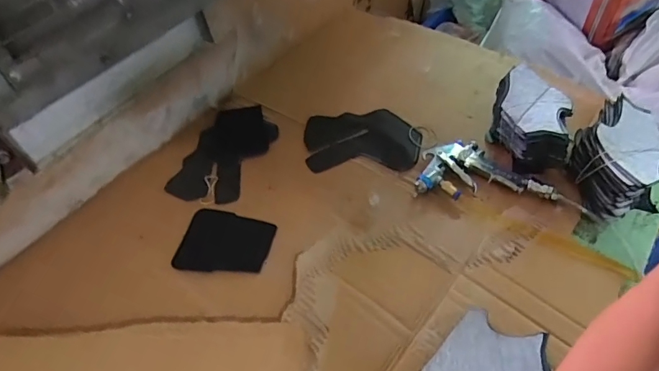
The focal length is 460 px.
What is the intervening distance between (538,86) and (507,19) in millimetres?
394

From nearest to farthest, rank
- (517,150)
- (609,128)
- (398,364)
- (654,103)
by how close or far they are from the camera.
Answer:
1. (398,364)
2. (609,128)
3. (517,150)
4. (654,103)

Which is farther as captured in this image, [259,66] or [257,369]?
[259,66]

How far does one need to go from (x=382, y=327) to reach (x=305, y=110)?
0.539 m

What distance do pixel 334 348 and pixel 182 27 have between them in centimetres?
55.0

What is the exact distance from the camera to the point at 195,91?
0.735 meters

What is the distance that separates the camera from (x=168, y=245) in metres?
0.681

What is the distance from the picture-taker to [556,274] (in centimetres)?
59.2

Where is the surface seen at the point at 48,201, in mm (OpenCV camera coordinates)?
(-360, 21, 638)

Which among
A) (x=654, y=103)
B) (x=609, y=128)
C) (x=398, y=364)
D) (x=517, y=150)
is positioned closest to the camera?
(x=398, y=364)

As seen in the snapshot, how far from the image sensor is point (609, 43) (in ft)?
3.087

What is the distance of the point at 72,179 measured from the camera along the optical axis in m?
0.643

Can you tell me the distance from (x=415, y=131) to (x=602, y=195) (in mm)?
297

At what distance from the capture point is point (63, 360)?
562 millimetres

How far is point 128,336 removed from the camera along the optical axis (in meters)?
0.575

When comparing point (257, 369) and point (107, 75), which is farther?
point (107, 75)

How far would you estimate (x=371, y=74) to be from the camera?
2.917ft

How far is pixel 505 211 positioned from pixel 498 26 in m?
0.542

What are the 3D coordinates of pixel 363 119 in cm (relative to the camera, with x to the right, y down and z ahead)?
(5.9, -11.3, 78.6)

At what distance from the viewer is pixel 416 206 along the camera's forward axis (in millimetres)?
671

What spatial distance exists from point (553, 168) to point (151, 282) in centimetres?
61.2

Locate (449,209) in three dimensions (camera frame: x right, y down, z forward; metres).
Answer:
(0.177, 0.035, 0.665)

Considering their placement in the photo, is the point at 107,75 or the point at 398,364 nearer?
the point at 398,364
